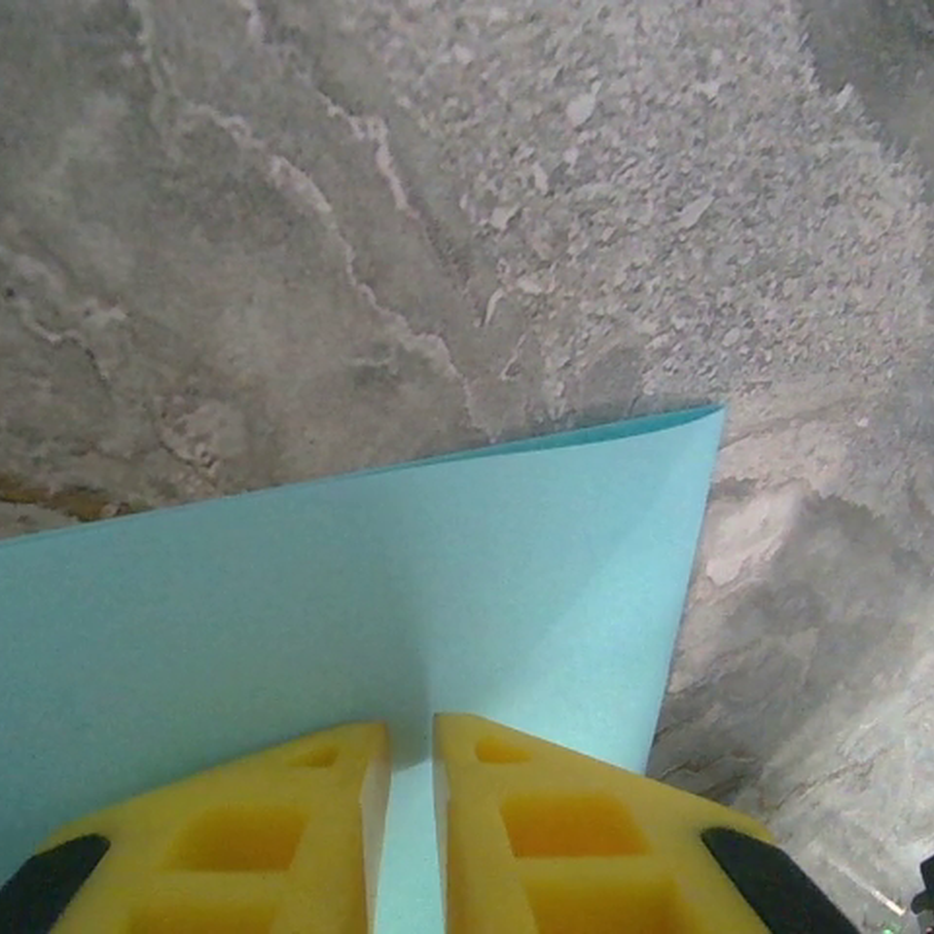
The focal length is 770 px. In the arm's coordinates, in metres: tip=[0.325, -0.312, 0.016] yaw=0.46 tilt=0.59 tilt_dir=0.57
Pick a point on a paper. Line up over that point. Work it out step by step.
Paper: pixel (94, 662)
Spot straight below the gripper: (397, 755)
Error right in the picture: about -0.032 m
Error up in the picture: about 0.027 m
Picture right, in the arm's axes = (cos(yaw), sin(yaw)) = (cos(0.46), sin(0.46)) = (0.896, 0.444)
Picture up, in the arm's axes = (-sin(yaw), cos(yaw)) = (-0.444, 0.896)
Move = error right * picture right + error up * picture up = -0.032 * (0.896, 0.444) + 0.027 * (-0.444, 0.896) = (-0.041, 0.010) m
Target = tip + move = (0.325, -0.312) + (-0.041, 0.010) = (0.284, -0.302) m
Distance to move = sqrt((-0.041)^2 + 0.010^2) = 0.042 m
Lined up before moving (within 0.02 m)? 0.042 >= 0.02, so no
